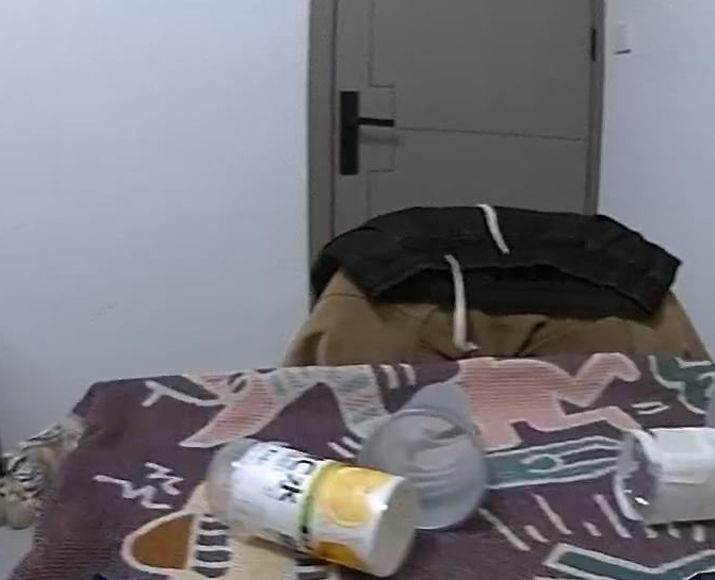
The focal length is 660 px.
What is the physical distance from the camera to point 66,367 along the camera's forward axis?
5.925 feet

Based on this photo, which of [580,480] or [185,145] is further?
[185,145]

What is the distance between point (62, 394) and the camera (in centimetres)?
182.1

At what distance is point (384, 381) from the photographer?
0.616 meters

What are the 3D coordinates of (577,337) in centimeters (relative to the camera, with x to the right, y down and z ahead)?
(29.0, 5.9, 83.4)

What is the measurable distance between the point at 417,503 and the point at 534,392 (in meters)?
0.277

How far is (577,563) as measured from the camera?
0.377 meters

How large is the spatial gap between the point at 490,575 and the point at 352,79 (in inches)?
62.91

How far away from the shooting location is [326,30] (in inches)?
67.92

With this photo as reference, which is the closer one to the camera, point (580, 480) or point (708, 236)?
point (580, 480)

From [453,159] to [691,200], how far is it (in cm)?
68.8

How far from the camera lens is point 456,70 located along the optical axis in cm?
181.2

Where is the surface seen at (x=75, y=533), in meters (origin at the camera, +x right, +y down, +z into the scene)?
(-0.183, 0.150, 0.371)

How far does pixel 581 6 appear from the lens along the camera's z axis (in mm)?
1823

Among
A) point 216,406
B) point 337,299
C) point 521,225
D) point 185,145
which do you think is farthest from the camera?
point 185,145

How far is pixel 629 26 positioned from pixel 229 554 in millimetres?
1836

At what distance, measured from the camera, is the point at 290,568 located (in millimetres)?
382
